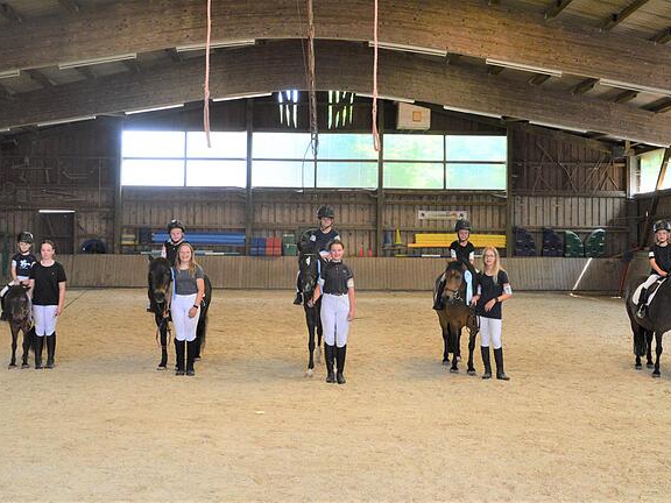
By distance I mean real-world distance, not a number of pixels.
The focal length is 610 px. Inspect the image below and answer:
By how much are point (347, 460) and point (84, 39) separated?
12374mm

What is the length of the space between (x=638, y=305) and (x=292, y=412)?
4.92 m

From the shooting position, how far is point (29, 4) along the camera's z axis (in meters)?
12.8

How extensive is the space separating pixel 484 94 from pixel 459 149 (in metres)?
5.90

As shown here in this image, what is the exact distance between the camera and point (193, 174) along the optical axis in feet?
76.3

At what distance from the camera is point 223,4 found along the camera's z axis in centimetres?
1359

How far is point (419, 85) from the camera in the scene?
691 inches

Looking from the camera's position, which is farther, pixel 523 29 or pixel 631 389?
pixel 523 29

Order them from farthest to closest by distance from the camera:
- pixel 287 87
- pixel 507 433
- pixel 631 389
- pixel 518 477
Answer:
pixel 287 87, pixel 631 389, pixel 507 433, pixel 518 477

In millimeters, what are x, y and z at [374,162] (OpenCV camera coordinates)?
(1515, -3444, 23351)

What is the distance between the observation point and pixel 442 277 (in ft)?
25.0

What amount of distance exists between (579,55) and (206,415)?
37.8 feet

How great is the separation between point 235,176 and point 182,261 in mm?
16327

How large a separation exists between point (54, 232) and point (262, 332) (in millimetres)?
16028

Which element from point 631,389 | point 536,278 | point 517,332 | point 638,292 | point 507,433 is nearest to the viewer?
point 507,433

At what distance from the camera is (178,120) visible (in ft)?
76.6

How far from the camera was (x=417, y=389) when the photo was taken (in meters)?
6.62

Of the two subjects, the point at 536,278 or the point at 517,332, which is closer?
the point at 517,332

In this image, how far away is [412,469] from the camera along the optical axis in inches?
160

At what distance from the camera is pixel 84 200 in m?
23.6

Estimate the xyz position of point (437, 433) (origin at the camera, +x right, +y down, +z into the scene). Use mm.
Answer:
(837, 1496, 4937)

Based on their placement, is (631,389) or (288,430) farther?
(631,389)

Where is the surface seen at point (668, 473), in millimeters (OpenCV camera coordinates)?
(2243, 1497, 4002)
